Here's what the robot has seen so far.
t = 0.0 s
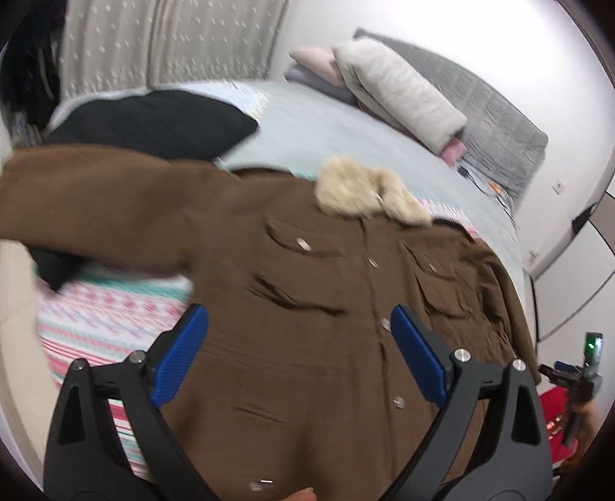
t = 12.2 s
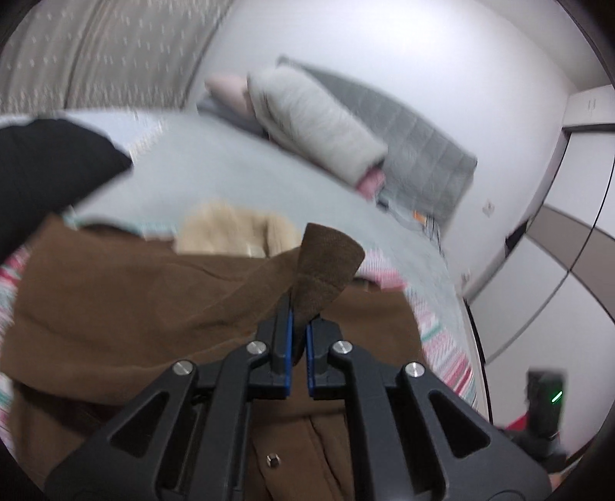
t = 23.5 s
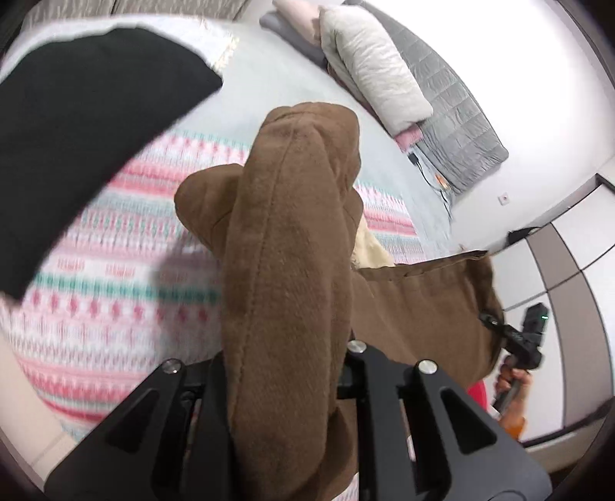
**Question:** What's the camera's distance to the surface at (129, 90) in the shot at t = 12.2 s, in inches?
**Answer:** Roughly 49.8 in

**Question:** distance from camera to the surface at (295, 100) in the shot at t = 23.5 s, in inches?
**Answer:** Roughly 26.6 in

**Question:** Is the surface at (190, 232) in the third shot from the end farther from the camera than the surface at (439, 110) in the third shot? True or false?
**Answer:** False

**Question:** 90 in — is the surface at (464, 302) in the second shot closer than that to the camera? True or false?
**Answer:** True

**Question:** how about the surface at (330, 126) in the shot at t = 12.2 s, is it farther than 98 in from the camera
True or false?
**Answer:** False

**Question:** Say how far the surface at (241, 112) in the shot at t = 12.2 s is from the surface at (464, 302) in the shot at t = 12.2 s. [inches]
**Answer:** Roughly 86.6 in

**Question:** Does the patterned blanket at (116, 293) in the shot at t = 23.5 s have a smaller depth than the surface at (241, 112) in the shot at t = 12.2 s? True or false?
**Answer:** True

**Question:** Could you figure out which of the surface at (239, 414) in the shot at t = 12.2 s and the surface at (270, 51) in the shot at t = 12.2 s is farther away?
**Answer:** The surface at (270, 51) in the shot at t = 12.2 s

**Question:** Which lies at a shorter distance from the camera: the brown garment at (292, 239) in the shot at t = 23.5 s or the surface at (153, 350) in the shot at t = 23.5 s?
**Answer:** The brown garment at (292, 239) in the shot at t = 23.5 s

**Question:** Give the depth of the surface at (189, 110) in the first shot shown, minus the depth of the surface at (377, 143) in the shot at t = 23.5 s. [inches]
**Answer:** -18.8 in

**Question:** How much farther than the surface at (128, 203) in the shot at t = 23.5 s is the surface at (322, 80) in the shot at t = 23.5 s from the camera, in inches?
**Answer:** Roughly 27.9 in

